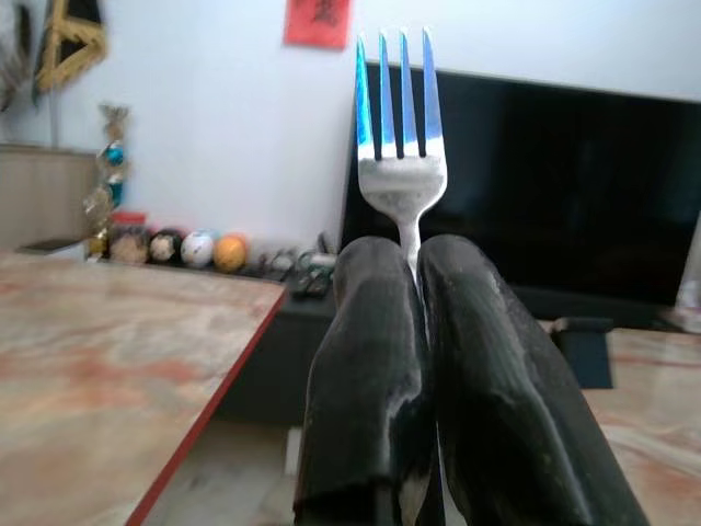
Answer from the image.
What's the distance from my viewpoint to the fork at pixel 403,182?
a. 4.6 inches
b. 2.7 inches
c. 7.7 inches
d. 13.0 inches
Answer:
a. 4.6 inches
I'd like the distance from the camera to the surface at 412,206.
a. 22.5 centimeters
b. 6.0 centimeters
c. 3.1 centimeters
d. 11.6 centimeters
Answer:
d. 11.6 centimeters
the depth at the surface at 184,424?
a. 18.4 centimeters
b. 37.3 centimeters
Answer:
b. 37.3 centimeters
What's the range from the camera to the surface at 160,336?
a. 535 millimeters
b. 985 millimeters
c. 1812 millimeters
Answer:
a. 535 millimeters
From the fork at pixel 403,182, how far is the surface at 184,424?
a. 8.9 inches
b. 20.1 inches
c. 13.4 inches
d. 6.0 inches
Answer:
c. 13.4 inches
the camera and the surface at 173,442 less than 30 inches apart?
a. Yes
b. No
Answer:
a. Yes
